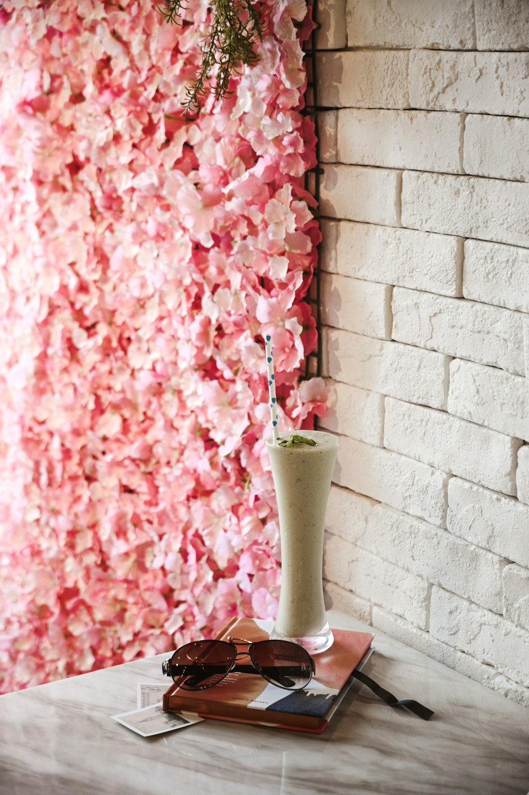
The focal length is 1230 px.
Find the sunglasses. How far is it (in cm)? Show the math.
Position in the image: (225, 661)
Opposite edges: (162, 665), (312, 663)
Apparent size = √((312 − 162)² + (665 − 663)²) = 150 px
Actual size ≈ 13.7 cm
Depth = focal length × actual size / apparent size = 1230 × 13.7 / 150 = 112.3 cm
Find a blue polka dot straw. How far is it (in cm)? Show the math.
Position in the image: (271, 387)
Opposite edges: (267, 334), (276, 444)
Apparent size = √((276 − 267)² + (444 − 334)²) = 110 px
Actual size ≈ 10.5 cm
Depth = focal length × actual size / apparent size = 1230 × 10.5 / 110 = 117.4 cm
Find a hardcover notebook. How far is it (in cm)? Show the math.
Position in the image: (273, 697)
Opposite edges: (163, 706), (363, 662)
Apparent size = √((363 − 163)² + (706 − 662)²) = 205 px
Actual size ≈ 18.2 cm
Depth = focal length × actual size / apparent size = 1230 × 18.2 / 205 = 109.2 cm
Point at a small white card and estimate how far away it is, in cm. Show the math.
Position in the image: (154, 720)
Opposite edges: (113, 719), (202, 719)
Apparent size = 202 − 113 = 89 px
Actual size ≈ 7.8 cm
Depth = focal length × actual size / apparent size = 1230 × 7.8 / 89 = 107.8 cm
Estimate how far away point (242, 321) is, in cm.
134.2
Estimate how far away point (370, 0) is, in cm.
117.3
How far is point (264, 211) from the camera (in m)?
1.275
